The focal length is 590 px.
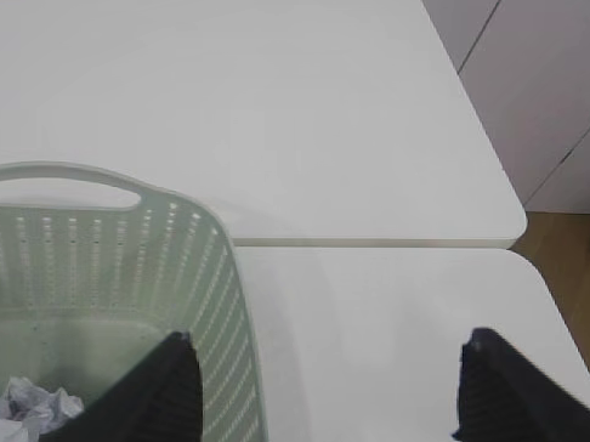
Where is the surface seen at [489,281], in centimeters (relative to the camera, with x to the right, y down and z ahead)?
(13.8, 4.3, 41.5)

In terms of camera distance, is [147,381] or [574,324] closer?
[147,381]

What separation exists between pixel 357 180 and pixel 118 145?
0.560 feet

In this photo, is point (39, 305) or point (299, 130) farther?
point (299, 130)

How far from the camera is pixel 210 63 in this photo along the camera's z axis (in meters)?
0.49

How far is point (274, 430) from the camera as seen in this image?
12.42 inches

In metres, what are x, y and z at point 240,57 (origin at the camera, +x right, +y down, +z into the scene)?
(-0.045, -0.138, 0.508)

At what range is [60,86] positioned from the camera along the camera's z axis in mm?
437

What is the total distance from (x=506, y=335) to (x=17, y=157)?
33.5cm

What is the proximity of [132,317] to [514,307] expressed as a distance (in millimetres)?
250

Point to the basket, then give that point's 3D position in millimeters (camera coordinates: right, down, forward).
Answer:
(216, 319), at (-37, 47, 288)

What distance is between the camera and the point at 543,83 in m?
1.13

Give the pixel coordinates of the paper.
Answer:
[4,420]

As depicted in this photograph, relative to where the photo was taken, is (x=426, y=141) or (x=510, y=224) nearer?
(x=510, y=224)

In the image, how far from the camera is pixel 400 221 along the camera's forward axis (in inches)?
16.88

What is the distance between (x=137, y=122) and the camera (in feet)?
1.42

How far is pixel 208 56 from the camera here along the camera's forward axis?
0.50m

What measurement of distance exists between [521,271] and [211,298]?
0.25 meters

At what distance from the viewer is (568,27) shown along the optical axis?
102.4 cm
